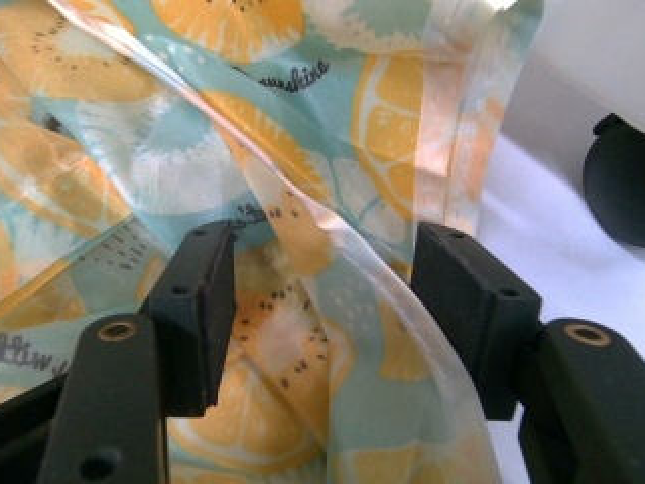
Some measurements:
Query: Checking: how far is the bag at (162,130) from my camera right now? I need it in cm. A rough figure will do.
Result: 10 cm
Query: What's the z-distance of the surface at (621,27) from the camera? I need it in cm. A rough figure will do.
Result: 7 cm
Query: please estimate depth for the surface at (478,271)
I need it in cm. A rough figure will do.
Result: 7 cm
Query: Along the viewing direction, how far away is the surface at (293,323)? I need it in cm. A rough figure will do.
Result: 9 cm
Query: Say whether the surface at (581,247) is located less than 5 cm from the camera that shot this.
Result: no
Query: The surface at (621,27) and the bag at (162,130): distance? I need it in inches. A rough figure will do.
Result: 3 in
